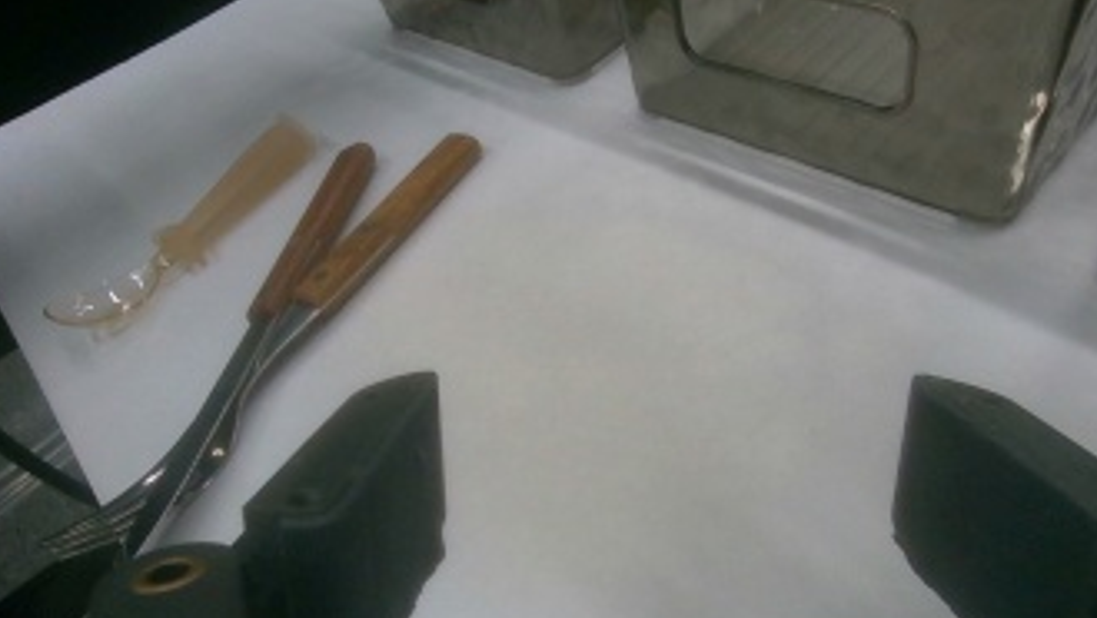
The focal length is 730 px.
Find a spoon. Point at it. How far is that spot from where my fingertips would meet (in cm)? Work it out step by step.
Where the fingertips would meet: at (661, 411), depth ≈ 11.2 cm
Spoon: at (274, 157), depth ≈ 31.8 cm
Ahead = object depth − fingertip depth = 31.8 − 11.2 = 20.6 cm
Right of the fingertips ≈ -15.4 cm
Down from the fingertips ≈ -10.0 cm
Distance = √(ahead² + right² + down²) = √(20.6² + (-15.4)² + (-10.0)²) = 27.6 cm
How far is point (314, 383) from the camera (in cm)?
23.9
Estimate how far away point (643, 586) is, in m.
0.174
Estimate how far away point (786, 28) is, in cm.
21.5
